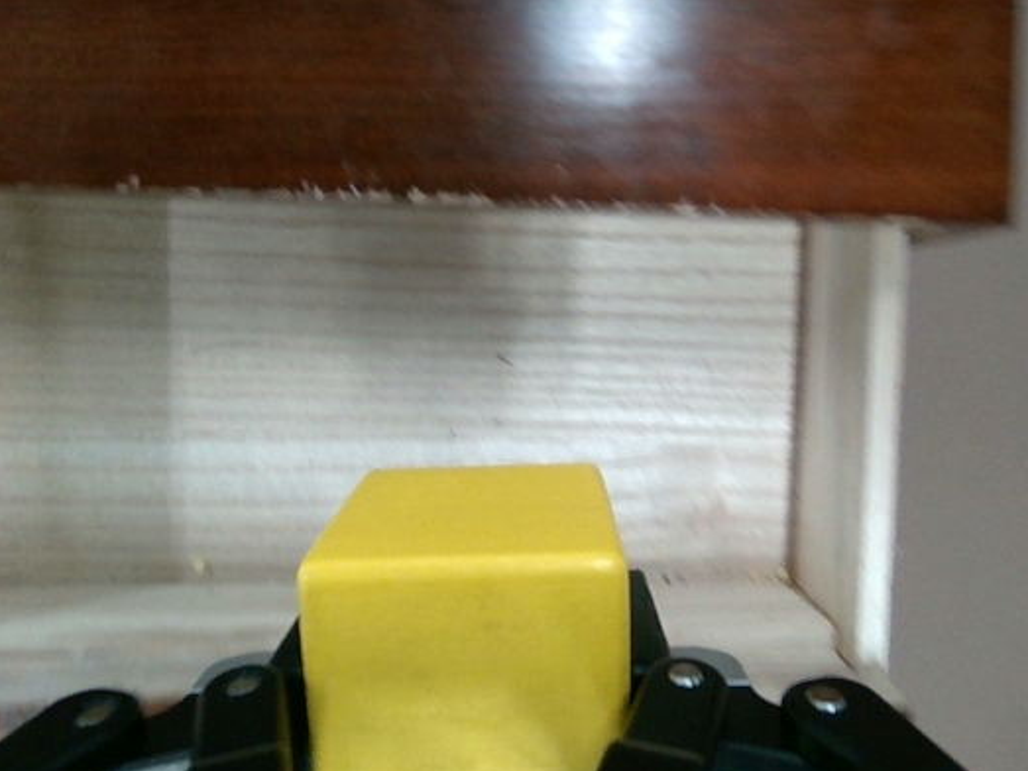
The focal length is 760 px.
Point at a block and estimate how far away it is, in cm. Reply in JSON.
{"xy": [464, 591], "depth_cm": 11.4}
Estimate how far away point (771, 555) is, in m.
0.296
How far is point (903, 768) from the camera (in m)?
0.092
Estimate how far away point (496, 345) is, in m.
0.287
